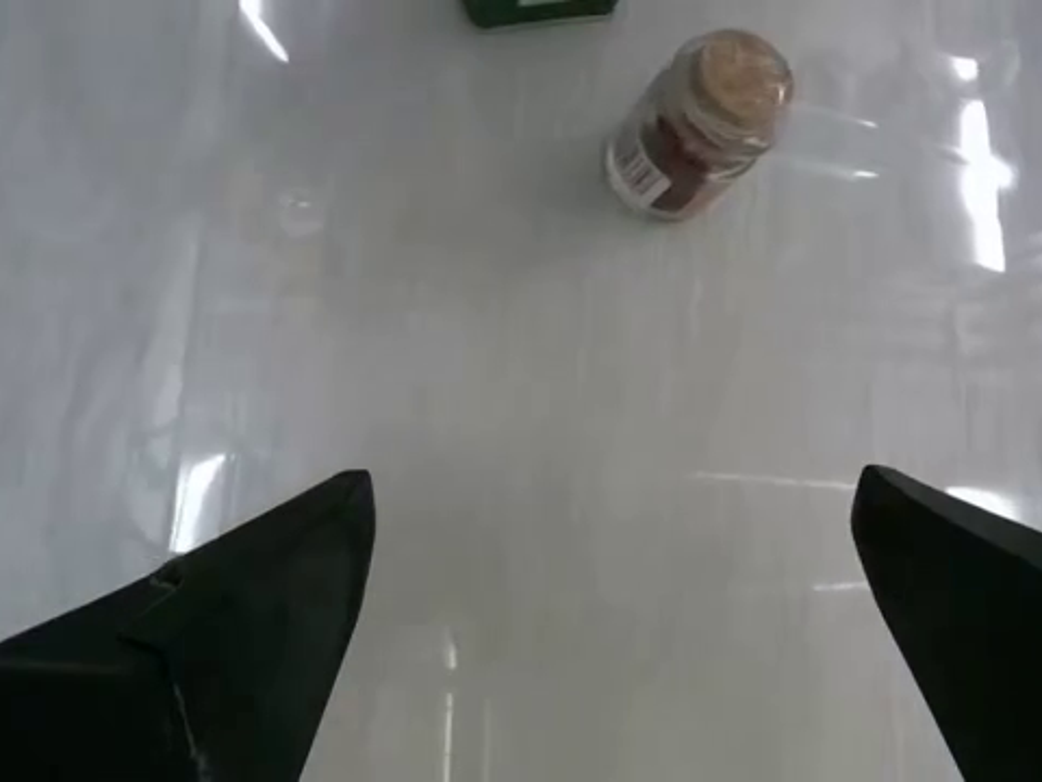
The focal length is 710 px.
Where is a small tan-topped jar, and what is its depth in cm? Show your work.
Location: (700, 131)
Edges: (631, 208), (769, 45)
Span in pixels = √((769 - 631)² + (208 - 45)²) = 214 px
Actual span ≈ 6.4 cm
Depth = focal length · actual span / span in pixels = 710 · 6.4 / 214 = 21.2 cm
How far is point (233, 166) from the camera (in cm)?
21.0
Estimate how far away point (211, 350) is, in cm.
20.1
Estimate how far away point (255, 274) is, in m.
0.208
